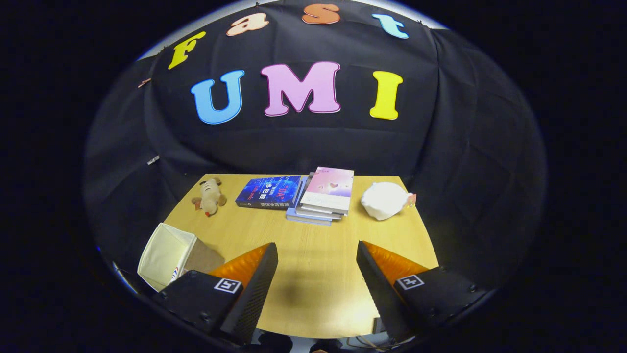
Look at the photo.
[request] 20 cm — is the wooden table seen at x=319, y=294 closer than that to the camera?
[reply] nope
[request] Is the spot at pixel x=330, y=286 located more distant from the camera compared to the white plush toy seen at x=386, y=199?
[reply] nope
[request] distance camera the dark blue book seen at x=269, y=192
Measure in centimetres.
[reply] 62.5 cm
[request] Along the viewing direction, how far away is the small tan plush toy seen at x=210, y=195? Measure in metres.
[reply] 0.603 m
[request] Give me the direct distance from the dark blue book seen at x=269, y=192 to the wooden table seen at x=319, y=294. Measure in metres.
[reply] 0.465 m
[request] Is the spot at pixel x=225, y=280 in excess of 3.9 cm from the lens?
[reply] yep
